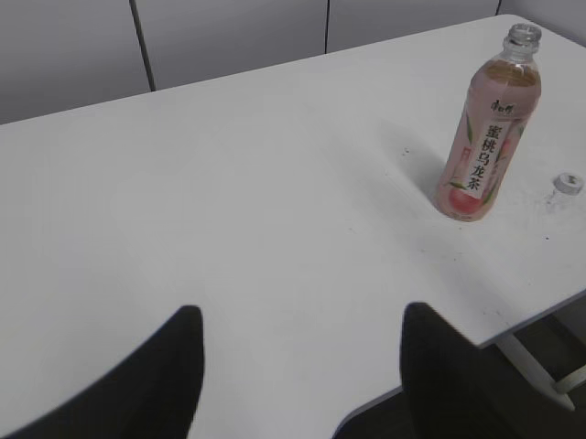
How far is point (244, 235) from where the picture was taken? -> 39.5 cm
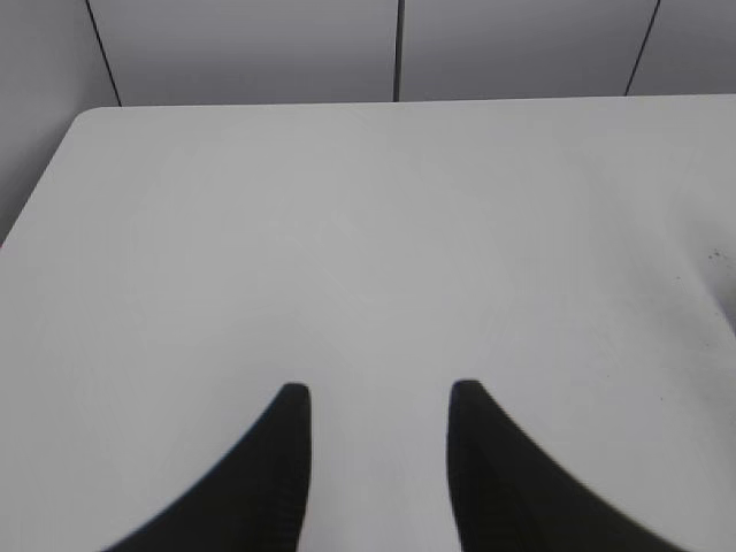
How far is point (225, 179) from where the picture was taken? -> 49.5 cm
